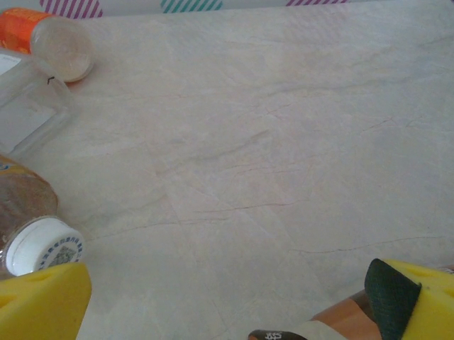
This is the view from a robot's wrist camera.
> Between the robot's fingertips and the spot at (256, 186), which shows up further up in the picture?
In the picture, the spot at (256, 186) appears further up.
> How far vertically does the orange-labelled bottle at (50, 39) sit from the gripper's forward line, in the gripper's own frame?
Moving 6.9 cm up aligns it.
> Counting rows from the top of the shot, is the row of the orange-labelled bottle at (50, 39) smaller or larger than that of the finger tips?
The row number is smaller for the orange-labelled bottle at (50, 39).
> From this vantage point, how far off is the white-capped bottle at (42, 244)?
Roughly 12.8 cm from the viewpoint.
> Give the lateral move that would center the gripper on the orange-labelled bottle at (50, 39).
It comes to 16.3 cm left.
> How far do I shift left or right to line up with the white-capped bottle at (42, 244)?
8.5 cm left, roughly.
